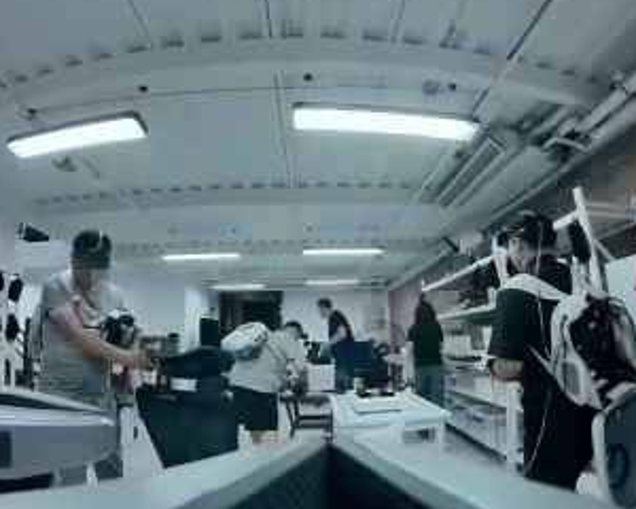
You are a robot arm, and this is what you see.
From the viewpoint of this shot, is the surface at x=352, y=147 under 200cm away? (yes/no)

no

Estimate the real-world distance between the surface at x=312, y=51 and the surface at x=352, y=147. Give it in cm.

about 123.8cm

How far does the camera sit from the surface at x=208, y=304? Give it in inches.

about 189.3in

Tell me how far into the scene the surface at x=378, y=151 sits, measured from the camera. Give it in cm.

about 289.8cm

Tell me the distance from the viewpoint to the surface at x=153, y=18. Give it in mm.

about 1486mm

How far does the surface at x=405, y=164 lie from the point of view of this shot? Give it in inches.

about 122.1in

